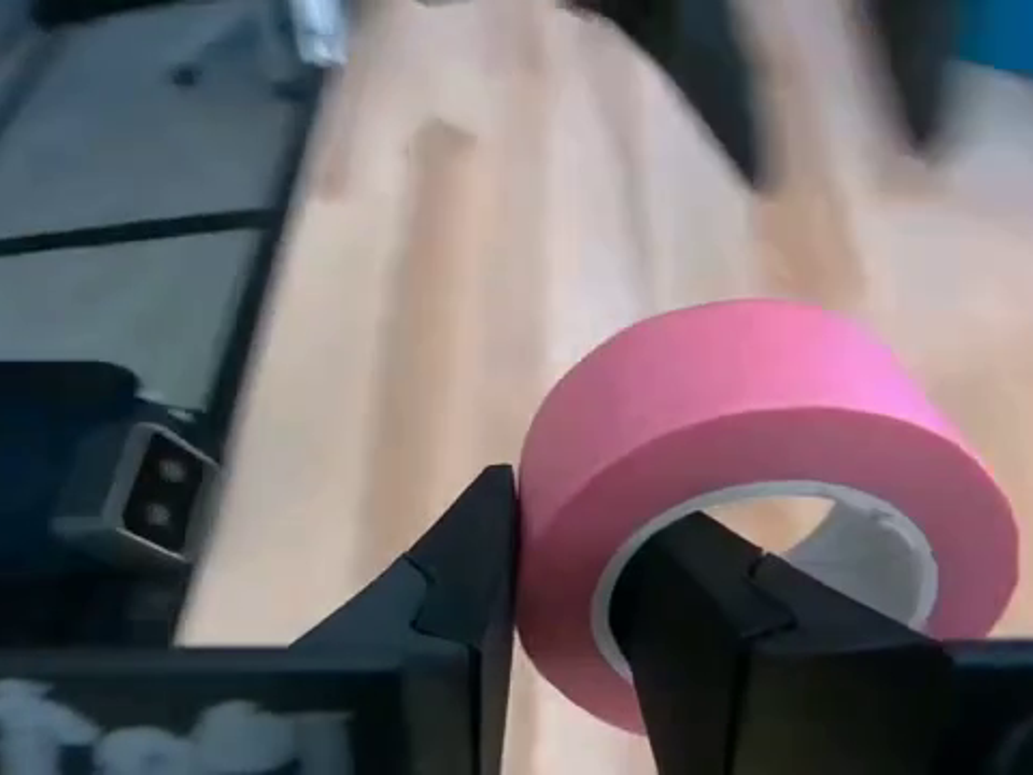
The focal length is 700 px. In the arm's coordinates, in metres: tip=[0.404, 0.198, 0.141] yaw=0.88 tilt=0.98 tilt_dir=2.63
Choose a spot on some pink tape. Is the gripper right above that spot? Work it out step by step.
Pink tape: at (767, 466)
Going straight down, the gripper lands at: (577, 502)
Error right in the image ≈ 0.026 m
Error up in the image ≈ -0.008 m (measured in the arm's xy plane; from this camera angle, the point appears above the landing spot)
Image right, in the arm's axes = (cos(yaw), sin(yaw)) = (cos(0.88), sin(0.88)) = (0.637, 0.771)
Image up, in the arm's axes = (-sin(yaw), cos(yaw)) = (-0.771, 0.637)
Move = error right * image right + error up * image up = 0.026 * (0.637, 0.771) + (-0.008) * (-0.771, 0.637) = (0.023, 0.015) m
Goal = tip + move = (0.404, 0.198) + (0.023, 0.015) = (0.427, 0.213) m
Distance to move = sqrt(0.023^2 + 0.015^2) = 0.027 m
Lined up (within 0.02 m)? 0.027 >= 0.02, so no
